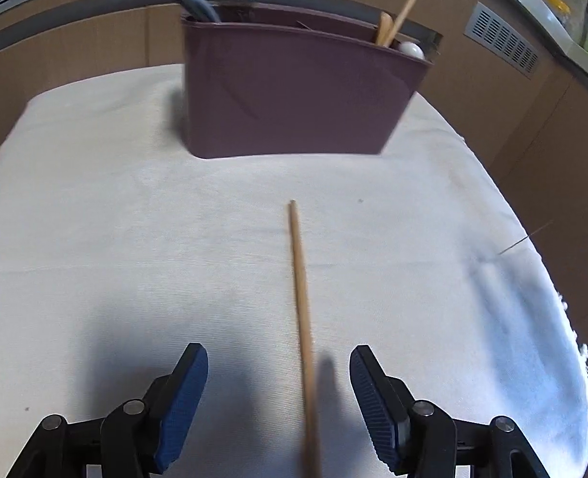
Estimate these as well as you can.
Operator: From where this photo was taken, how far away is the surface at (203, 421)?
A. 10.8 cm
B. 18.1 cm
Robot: A. 10.8 cm
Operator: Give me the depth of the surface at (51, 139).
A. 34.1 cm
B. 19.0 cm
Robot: B. 19.0 cm
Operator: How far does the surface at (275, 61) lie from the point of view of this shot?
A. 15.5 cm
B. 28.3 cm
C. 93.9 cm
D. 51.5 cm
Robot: A. 15.5 cm
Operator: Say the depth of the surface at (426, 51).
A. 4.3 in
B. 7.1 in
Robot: B. 7.1 in
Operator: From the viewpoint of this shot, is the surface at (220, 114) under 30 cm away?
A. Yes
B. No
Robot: A. Yes
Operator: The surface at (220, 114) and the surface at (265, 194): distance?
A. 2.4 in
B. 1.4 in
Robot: A. 2.4 in
